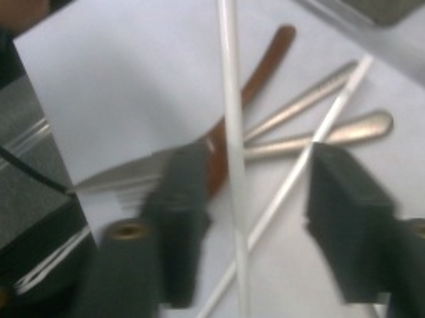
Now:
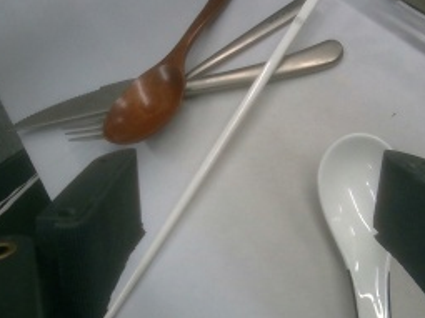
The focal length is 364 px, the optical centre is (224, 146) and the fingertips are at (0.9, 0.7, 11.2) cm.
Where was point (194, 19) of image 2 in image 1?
[241, 86]
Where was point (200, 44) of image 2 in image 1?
[247, 111]
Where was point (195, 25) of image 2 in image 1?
[243, 92]
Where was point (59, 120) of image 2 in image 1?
[113, 183]
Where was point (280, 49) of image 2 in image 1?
[329, 119]
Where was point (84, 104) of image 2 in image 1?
[136, 168]
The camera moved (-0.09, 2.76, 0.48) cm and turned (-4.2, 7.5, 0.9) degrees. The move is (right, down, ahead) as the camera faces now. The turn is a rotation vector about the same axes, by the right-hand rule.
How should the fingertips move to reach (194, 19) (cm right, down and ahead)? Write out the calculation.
Match in image 1: (241, 86)
Lens distortion: small
With the camera's turn undone = (241, 86) rotated by (4.2, -7.5, -0.9) degrees = (192, 58)
Disparity in y = 58 - 19 = 39 px
Pixels from centre = 58 - 146 = -88 px
Depth = (focal length × move down - pixels from centre × move ahead) / disparity = (364 × 2.76 - (-88) × 0.48) / 39 = (1004.64 - (-42.24)) / 39 = 1046.88 / 39 = 26.8 cm
Right of the camera = (x - centre x) × depth / focal length = (194 - 224) × 26.8 / 364 = -2.2 cm
Down from the camera = (y - centre y) × depth / focal length = (19 - 146) × 26.8 / 364 = -9.4 cm
From the fingertips = (right, down, depth) - fingertips = (-2.2, -9.4, 26.8) - (0.9, 0.7, 11.2) = (-3.1, -10.1, 15.6) cm
If I closed now, would that point be between the fingertips? no
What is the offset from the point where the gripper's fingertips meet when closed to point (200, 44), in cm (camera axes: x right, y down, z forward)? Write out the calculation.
Match in image 1: (247, 111)
Lens distortion: small
With the camera's turn undone = (247, 111) rotated by (4.2, -7.5, -0.9) degrees = (198, 84)
Disparity in y = 84 - 44 = 40 px
Pixels from centre = 84 - 146 = -62 px
Depth = (focal length × move down - pixels from centre × move ahead) / disparity = (364 × 2.76 - (-62) × 0.48) / 40 = (1004.64 - (-29.76)) / 40 = 1034.4 / 40 = 25.9 cm
Right of the camera = (x - centre x) × depth / focal length = (200 - 224) × 25.9 / 364 = -1.7 cm
Down from the camera = (y - centre y) × depth / focal length = (44 - 146) × 25.9 / 364 = -7.3 cm
From the fingertips = (right, down, depth) - fingertips = (-1.7, -7.3, 25.9) - (0.9, 0.7, 11.2) = (-2.6, -8.0, 14.7) cm
If I closed now, would that point be between the fingertips? no
